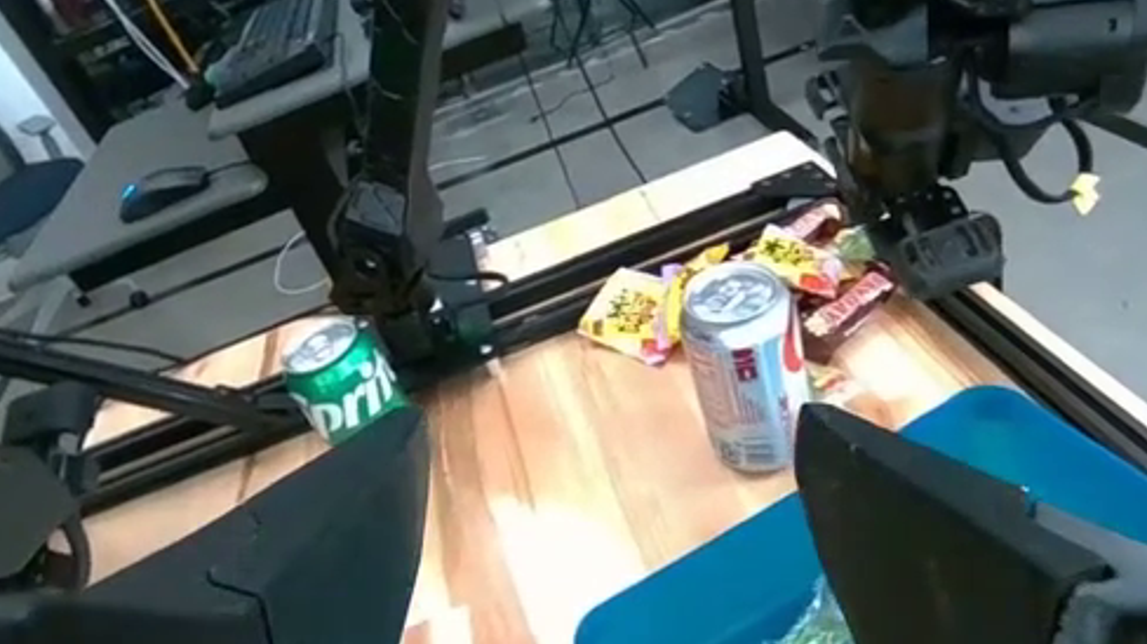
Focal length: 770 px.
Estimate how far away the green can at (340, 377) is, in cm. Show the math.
True span: about 6.2 cm
Opposite edges: (299, 402), (383, 353)
Apparent span = sqrt((383 - 299)^2 + (402 - 353)^2) = 97 px
Distance from the camera = focal length * true span / apparent span = 770 * 6.2 / 97 = 49.2 cm
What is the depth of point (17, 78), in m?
3.00
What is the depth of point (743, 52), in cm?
255.3
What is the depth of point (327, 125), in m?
0.96
